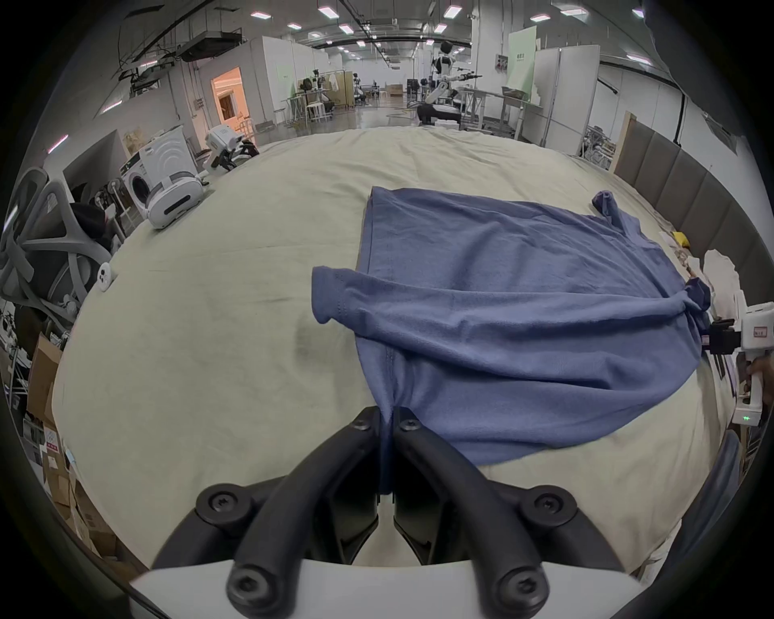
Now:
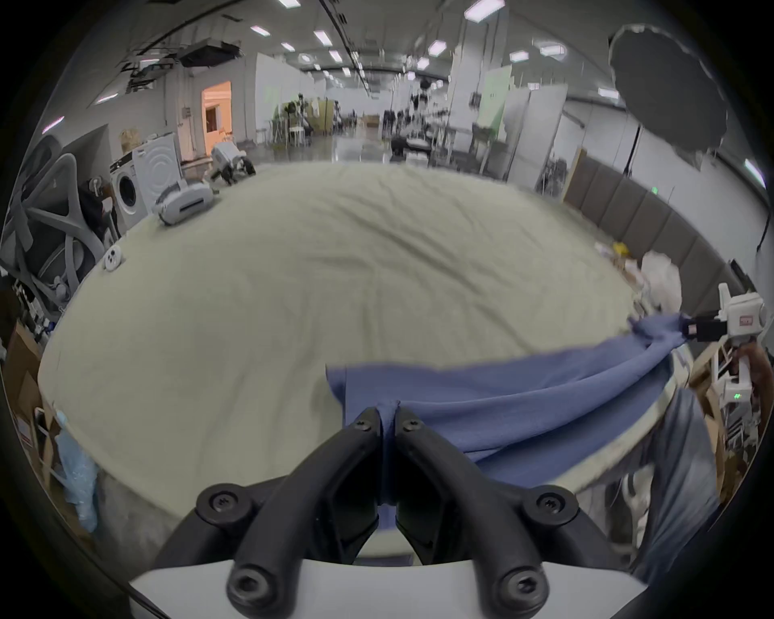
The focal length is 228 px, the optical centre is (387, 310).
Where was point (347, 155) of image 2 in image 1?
[372, 126]
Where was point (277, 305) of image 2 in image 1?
[235, 364]
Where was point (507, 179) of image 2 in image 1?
[545, 146]
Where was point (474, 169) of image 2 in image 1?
[508, 135]
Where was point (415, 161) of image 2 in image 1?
[444, 126]
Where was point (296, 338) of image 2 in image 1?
[254, 427]
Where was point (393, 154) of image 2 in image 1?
[420, 123]
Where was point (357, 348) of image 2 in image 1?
hidden
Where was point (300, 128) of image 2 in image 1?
[319, 103]
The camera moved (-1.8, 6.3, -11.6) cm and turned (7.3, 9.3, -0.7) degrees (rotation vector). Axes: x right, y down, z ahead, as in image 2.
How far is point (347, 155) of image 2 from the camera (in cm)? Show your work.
Same point in image 1: (372, 126)
Lens distortion: too large to triangulate
Depth by eye ~ 328.1 cm
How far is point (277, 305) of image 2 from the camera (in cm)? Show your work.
Same point in image 1: (235, 364)
Lens distortion: too large to triangulate
Depth by eye ~ 23.8 cm
